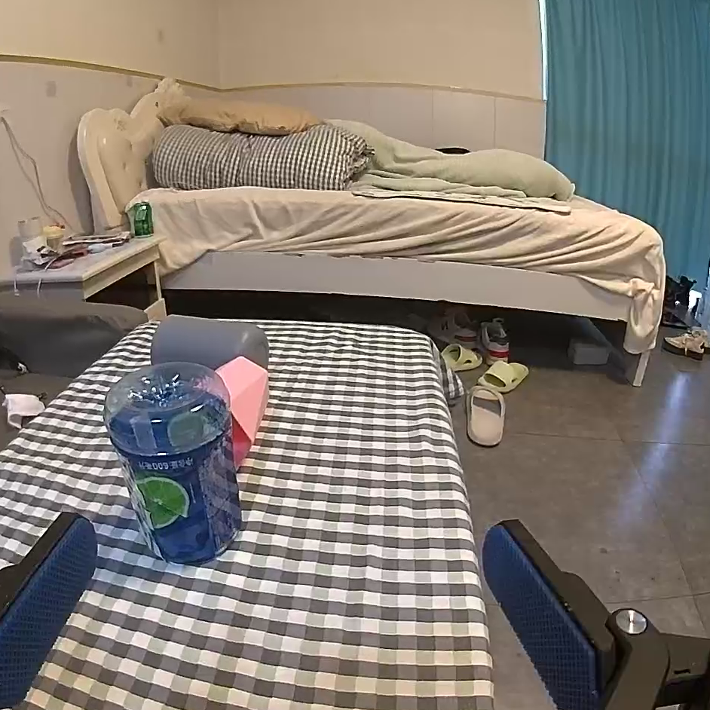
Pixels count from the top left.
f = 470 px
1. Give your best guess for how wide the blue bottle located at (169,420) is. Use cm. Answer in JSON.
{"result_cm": 6.0}
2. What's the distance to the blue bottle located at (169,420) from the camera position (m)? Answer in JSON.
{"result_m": 0.232}
